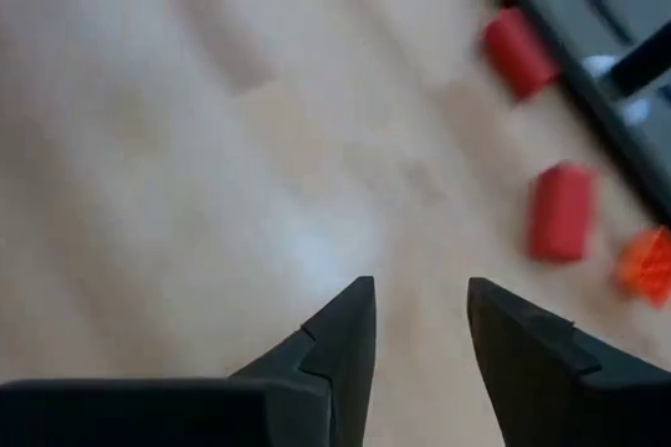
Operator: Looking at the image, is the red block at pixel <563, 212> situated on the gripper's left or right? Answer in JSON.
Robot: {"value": "right"}
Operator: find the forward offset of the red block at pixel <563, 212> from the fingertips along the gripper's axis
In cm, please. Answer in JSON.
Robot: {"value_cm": 16.1}
